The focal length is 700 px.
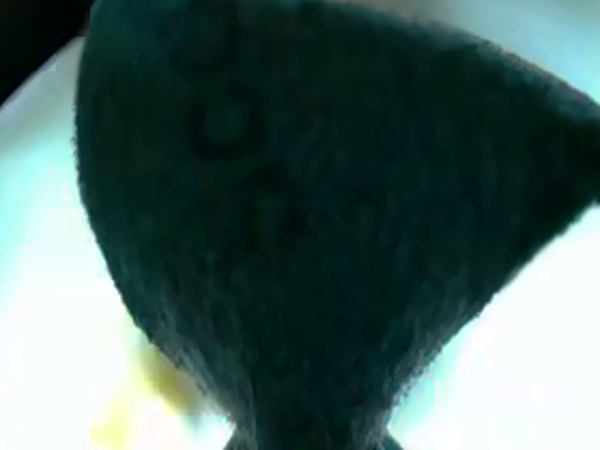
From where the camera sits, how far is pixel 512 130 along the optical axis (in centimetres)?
6.9

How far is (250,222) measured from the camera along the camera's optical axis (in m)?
0.069

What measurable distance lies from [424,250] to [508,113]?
0.62 inches

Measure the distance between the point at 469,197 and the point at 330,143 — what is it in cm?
1.5

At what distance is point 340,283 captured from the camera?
6.9 centimetres

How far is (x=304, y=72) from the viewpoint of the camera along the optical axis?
6.8 centimetres

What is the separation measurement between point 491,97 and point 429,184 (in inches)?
0.41

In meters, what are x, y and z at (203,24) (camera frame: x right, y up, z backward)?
(-0.010, 0.020, -0.070)

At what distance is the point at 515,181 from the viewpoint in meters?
0.069

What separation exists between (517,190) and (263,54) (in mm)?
28

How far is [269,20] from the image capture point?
6.8 cm

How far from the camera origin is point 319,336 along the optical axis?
70mm

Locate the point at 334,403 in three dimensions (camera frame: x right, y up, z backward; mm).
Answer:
(3, -18, -71)

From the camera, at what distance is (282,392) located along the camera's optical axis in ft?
0.231

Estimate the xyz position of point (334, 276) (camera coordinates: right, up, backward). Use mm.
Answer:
(3, -5, -69)

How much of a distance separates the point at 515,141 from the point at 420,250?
1.4cm

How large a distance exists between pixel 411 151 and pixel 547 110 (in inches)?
0.54

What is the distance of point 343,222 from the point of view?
6.9cm
